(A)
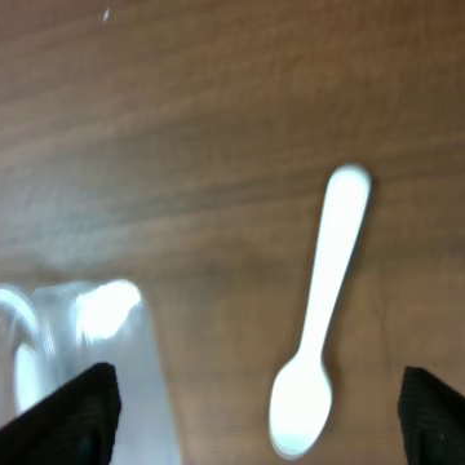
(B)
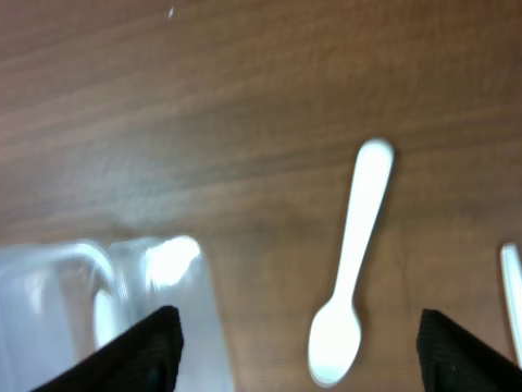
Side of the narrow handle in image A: right.
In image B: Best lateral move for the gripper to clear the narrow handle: left.
